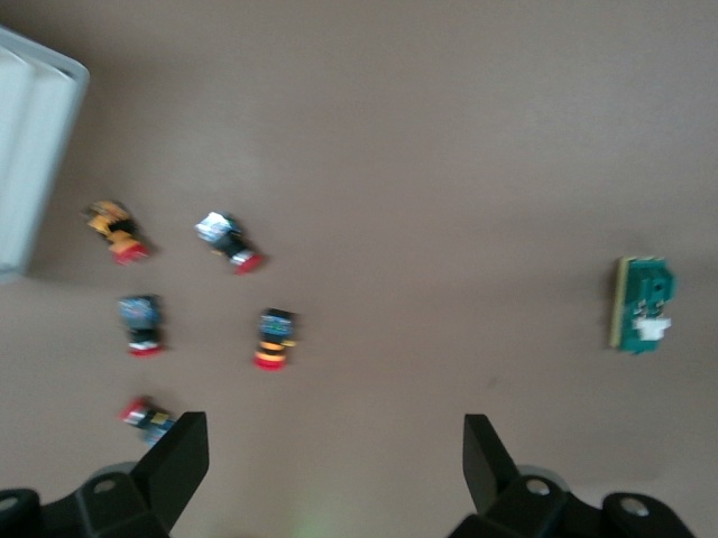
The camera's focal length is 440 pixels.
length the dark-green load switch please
124 millimeters
